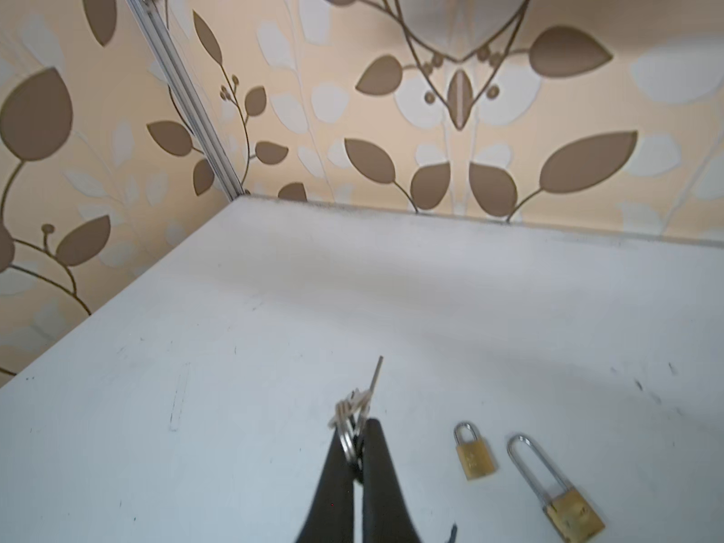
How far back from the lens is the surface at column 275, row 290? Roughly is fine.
Approx. 493 mm.
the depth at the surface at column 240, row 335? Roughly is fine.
Approx. 440 mm.
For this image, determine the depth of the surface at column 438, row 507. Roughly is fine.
Approx. 257 mm.
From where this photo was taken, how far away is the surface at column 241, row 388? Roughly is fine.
Approx. 375 mm.
